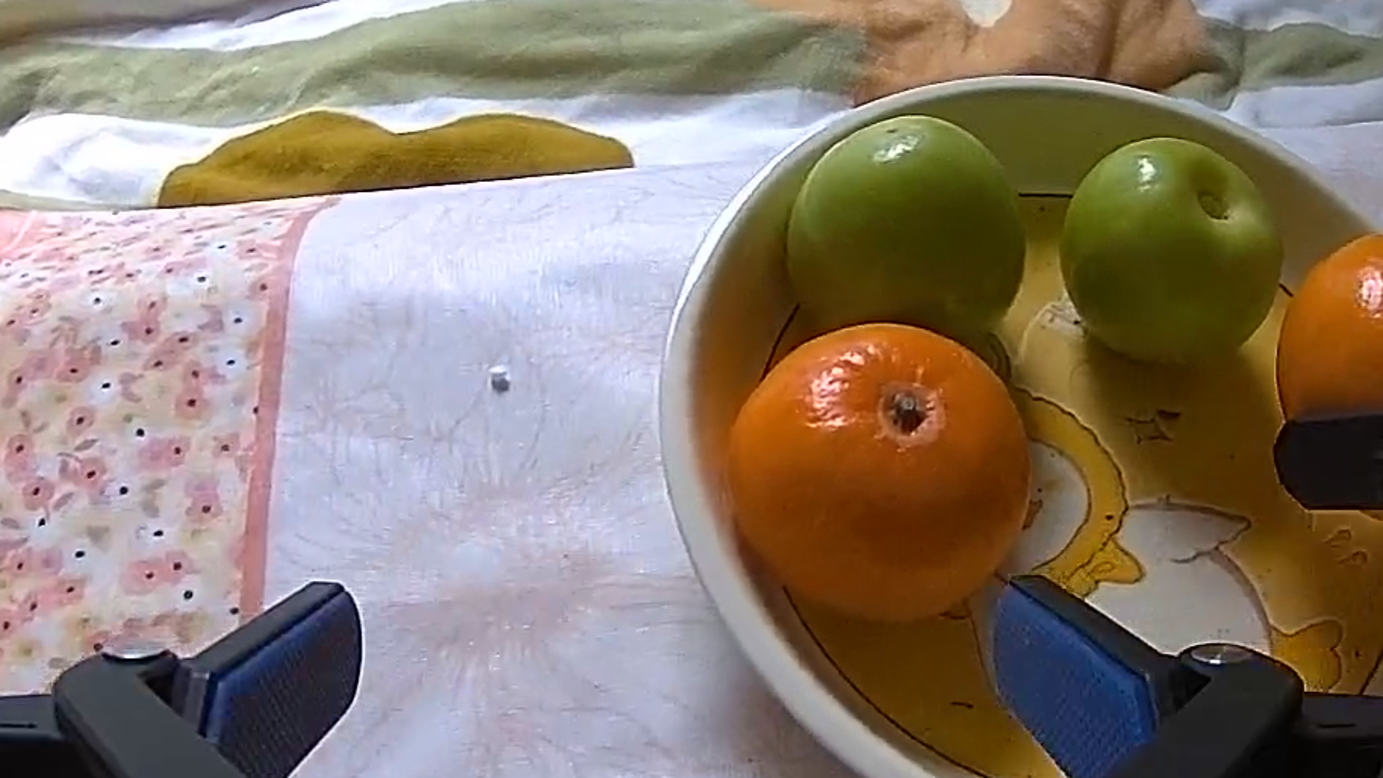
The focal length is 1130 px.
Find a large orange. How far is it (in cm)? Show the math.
Position in the image: (882, 448)
Edges: (727, 473), (1029, 473)
Size in pixels = 1029 - 727 = 302 px
Physical size ≈ 5.8 cm
Distance = focal length · physical size / size in pixels = 1130 · 5.8 / 302 = 21.7 cm
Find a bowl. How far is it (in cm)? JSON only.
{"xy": [1159, 509], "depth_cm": 23.9}
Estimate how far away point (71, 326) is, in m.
0.280
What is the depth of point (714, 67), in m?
0.590
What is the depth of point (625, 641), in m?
0.231
